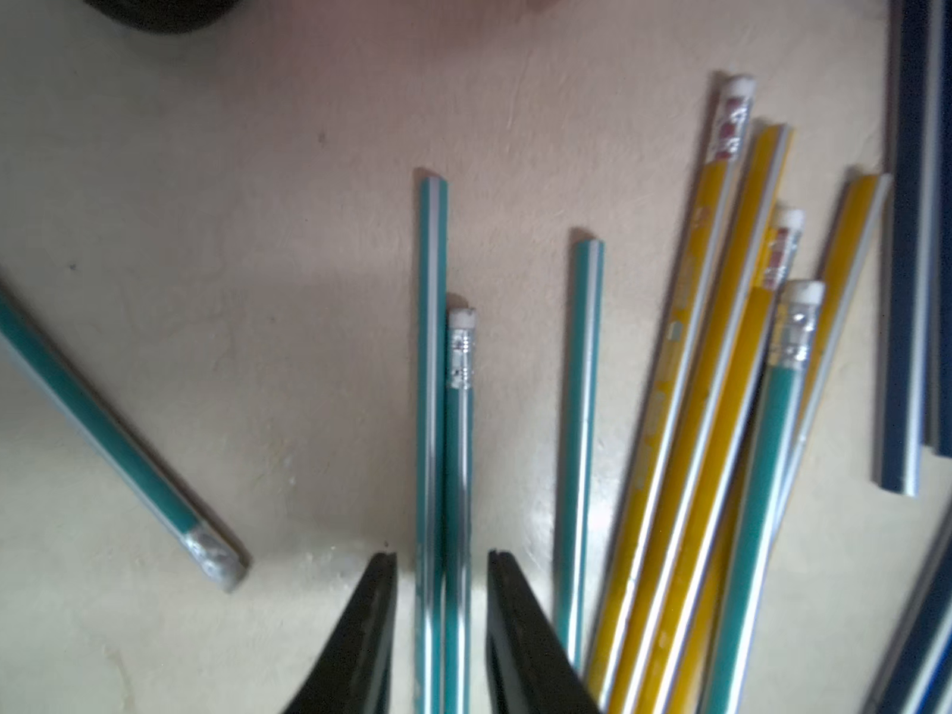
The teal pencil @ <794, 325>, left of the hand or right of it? Right
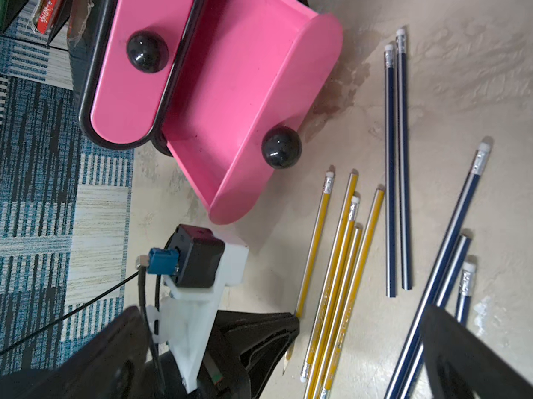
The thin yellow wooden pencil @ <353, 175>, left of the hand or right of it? Right
